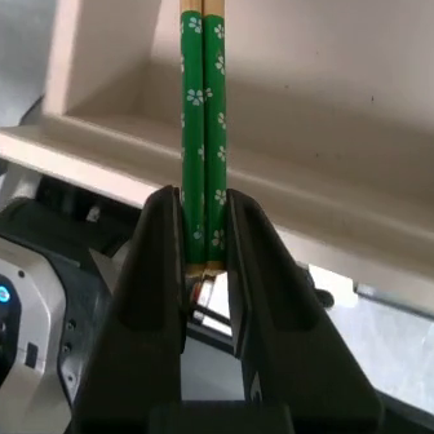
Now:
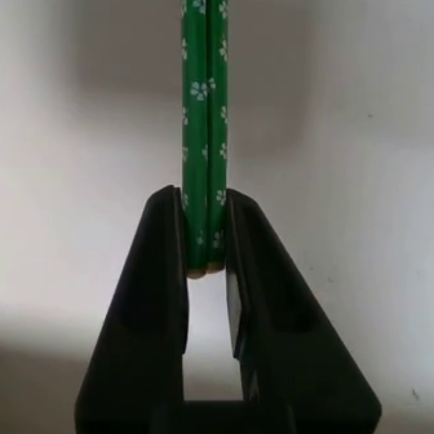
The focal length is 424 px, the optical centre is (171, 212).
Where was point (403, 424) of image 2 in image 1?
[361, 119]
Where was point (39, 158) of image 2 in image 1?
out of view
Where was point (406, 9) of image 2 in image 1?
out of view
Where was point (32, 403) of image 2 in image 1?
[159, 95]
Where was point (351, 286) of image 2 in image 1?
[343, 23]
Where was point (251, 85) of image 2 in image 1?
out of view
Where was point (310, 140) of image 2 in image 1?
out of view
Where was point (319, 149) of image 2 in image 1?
out of view
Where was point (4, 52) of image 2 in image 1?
out of view
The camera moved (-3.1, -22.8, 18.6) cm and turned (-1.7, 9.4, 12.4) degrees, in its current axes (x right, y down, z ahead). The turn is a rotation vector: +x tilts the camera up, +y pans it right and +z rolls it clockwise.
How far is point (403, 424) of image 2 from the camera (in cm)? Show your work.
In image 1: (361, 119)
Lens distortion: small
Without the rotation = (361, 119) rotated by (1.7, -9.4, -12.4) degrees = (260, 81)
Shift in y = 81 - 424 = -343 px
Pixels from centre = 81 - 212 = -131 px
Depth = (focal length · move down - pixels from centre · move ahead) / shift = (424 · (-22.8) - (-131) · 18.6) / (-343) = (-9667.2 - (-2436.6)) / (-343) = -7230.6 / (-343) = 21.1 cm
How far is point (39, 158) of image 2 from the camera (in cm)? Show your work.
In image 1: out of view, so can't triangulate
Depth by eye ≈ 18.6 cm
